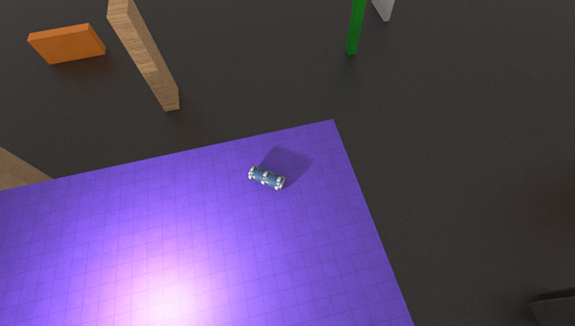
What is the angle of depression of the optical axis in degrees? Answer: 60°.
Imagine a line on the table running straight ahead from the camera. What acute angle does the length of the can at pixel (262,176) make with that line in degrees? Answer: 61°.
